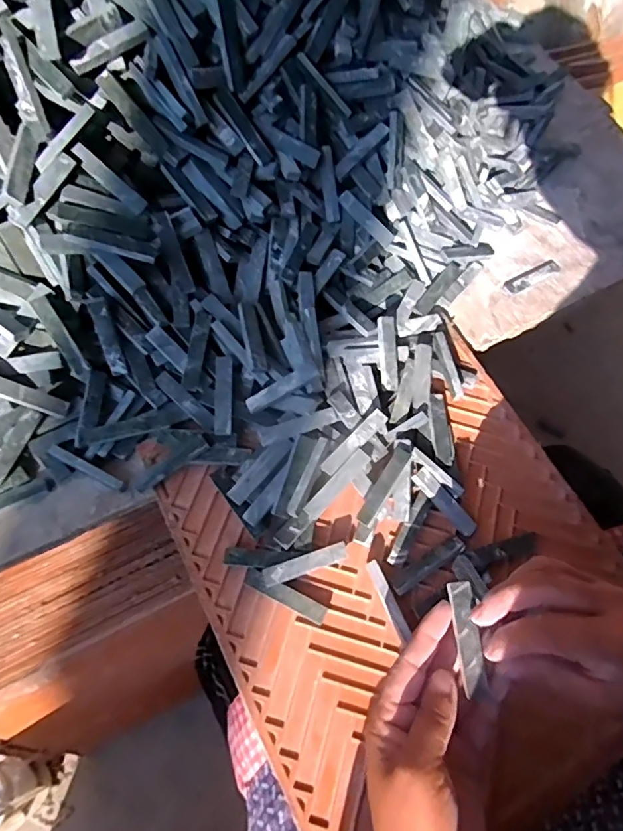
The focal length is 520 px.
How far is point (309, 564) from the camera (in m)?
0.377
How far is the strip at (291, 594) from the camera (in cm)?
37.2
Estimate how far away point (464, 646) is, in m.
0.305
